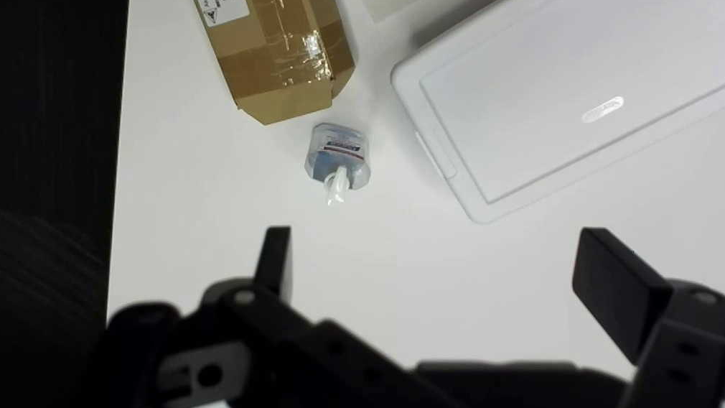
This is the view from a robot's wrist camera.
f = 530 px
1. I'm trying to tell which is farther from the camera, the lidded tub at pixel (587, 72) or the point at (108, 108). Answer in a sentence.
The more distant is the point at (108, 108).
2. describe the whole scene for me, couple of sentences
A wrist or gripper camera looks down at a white tabletop with a small clear bottle standing between a brown cardboard box and a white lidded container. Dark gripper parts fill the bottom of the frame, and the area off the left edge of the table is almost black.
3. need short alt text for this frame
Gripper view of a small clear bottle, a cardboard box and a white lidded bin on a white table.
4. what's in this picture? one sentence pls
A black gripper is over a white table holding a taped cardboard box, a small clear bottle with a white top, and a white plastic container with its lid on.
